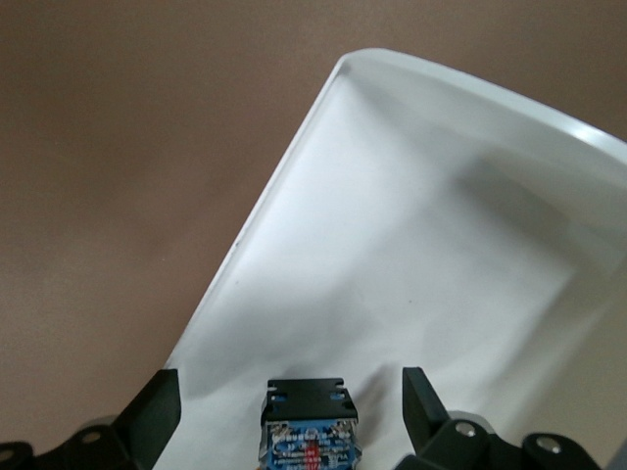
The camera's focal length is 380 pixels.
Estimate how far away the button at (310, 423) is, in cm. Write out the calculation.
True size: about 3.5 cm
Edges: (261, 423), (358, 423)
Size in the image = 358 - 261 = 97 px
Depth = focal length * true size / size in the image = 380 * 3.5 / 97 = 13.7 cm
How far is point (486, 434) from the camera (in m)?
0.102
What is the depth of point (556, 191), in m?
0.141
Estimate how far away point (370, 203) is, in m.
0.151
